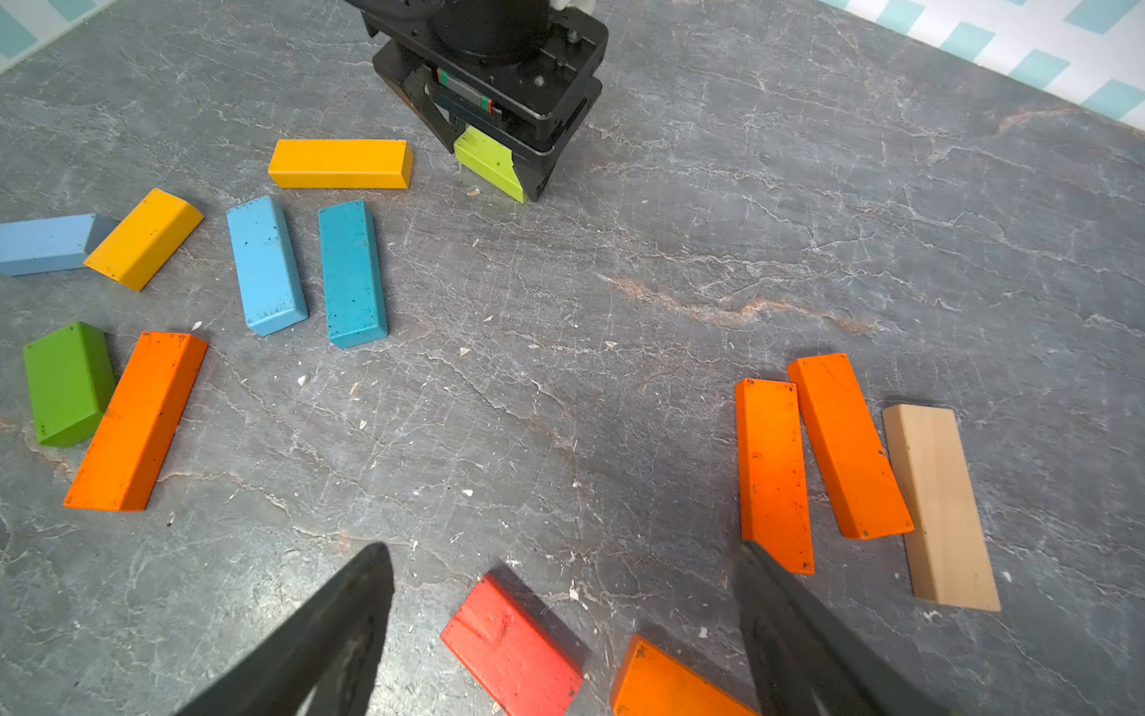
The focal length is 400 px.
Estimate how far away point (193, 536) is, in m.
0.207
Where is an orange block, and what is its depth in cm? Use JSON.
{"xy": [125, 456], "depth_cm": 20.7}
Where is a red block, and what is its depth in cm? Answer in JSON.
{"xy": [531, 677], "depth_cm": 17.6}
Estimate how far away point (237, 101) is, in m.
0.319
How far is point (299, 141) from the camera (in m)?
0.286
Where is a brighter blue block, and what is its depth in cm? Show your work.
Position in the image: (352, 272)
Edges: (341, 204), (360, 343)
Size in the image = √((360 − 341)² + (343 − 204)²) = 140 px
Actual size ≈ 9.2 cm
Depth = focal length × actual size ÷ size in the image = 400 × 9.2 ÷ 140 = 26.3 cm
